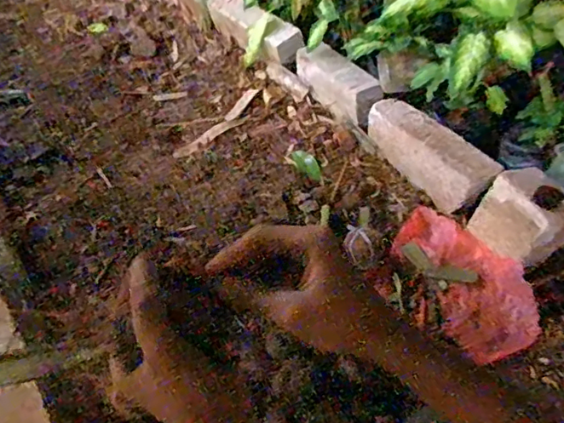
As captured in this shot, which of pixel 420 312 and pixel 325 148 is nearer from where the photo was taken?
pixel 420 312

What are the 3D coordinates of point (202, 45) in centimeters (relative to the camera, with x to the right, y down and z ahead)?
(-25.1, -52.1, 168.7)

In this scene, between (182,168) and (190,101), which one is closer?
(182,168)

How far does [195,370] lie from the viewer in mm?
808

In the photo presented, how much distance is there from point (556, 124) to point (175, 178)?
83.4cm

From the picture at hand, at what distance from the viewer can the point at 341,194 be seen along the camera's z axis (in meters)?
1.161

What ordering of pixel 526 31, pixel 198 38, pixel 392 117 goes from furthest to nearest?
pixel 198 38
pixel 392 117
pixel 526 31

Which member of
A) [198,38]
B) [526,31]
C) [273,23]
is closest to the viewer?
[526,31]

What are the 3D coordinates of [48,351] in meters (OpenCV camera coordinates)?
(-0.368, 0.221, 0.814)

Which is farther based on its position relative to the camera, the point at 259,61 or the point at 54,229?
the point at 259,61

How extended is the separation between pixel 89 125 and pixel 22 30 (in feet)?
2.097

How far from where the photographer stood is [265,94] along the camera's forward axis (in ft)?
4.548

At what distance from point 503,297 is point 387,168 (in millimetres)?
391

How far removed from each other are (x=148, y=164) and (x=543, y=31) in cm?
91.7

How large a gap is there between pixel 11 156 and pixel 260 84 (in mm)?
678

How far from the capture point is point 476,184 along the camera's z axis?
0.976 m

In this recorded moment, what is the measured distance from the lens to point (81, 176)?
51.93 inches

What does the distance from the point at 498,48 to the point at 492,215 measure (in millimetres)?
299

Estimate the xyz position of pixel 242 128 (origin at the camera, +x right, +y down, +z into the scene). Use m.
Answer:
(-0.102, -0.214, 1.366)

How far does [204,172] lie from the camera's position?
1.297m

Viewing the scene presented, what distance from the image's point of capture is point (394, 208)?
1117 mm

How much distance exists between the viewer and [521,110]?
3.392ft

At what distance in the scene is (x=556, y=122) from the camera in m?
0.990
